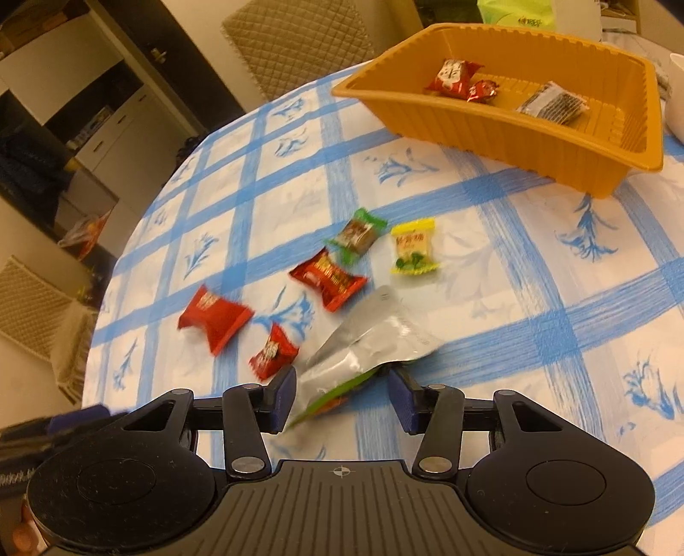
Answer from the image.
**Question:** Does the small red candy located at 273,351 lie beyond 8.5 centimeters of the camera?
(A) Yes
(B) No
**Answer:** (A) Yes

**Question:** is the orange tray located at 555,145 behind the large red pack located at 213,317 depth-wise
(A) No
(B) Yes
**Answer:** (A) No

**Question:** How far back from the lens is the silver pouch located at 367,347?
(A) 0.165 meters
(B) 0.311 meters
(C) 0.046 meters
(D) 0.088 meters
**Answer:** (A) 0.165 meters

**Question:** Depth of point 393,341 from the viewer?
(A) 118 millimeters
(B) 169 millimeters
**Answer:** (B) 169 millimeters

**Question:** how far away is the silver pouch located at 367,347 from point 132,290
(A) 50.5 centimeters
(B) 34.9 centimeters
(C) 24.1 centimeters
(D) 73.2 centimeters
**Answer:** (B) 34.9 centimeters

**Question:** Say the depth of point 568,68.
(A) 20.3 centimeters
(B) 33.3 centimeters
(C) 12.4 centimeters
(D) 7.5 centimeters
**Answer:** (A) 20.3 centimeters

